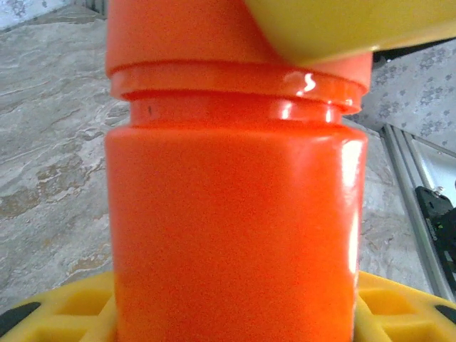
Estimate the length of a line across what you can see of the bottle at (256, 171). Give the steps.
Real size ≈ 4.8 cm
Opposite edges: (107, 171), (364, 171)
Size in the image = 364 - 107 = 257 px
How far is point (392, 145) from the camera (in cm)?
62.1
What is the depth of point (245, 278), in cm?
4.8
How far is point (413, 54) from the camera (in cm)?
57.3
